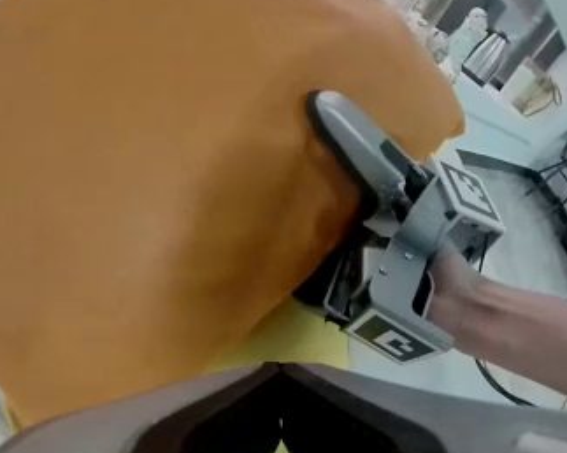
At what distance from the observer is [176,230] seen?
16.2 centimetres

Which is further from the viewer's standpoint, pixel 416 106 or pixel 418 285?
pixel 416 106

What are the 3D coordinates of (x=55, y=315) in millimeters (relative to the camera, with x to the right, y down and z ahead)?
(-153, 58, 138)

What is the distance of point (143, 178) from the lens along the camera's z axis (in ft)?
0.50

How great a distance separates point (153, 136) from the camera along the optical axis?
6.06 inches

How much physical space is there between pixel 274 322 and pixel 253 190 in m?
0.15

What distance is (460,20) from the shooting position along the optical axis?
0.80 meters

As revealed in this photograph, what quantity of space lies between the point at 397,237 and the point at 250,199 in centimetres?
10.0

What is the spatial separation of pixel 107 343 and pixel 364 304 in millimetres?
170

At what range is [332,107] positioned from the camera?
162 millimetres

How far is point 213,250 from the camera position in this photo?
172 millimetres

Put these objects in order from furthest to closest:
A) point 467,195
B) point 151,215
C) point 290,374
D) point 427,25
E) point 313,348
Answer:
point 427,25, point 313,348, point 467,195, point 151,215, point 290,374

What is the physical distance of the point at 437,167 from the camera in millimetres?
190

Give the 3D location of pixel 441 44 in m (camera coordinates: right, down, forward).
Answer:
(0.416, -0.482, 0.564)

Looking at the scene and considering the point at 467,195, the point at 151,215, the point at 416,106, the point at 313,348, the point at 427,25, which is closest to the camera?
the point at 151,215

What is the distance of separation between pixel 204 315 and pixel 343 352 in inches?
6.85

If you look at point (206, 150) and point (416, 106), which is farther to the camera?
point (416, 106)

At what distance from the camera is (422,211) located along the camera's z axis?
0.16 meters

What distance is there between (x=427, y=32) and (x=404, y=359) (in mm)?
792

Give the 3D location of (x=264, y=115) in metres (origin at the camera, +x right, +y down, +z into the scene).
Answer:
(-0.013, -0.076, 0.173)

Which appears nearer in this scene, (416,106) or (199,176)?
(199,176)

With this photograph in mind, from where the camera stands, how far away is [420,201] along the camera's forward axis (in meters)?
0.17

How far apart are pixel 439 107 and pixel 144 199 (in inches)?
11.17
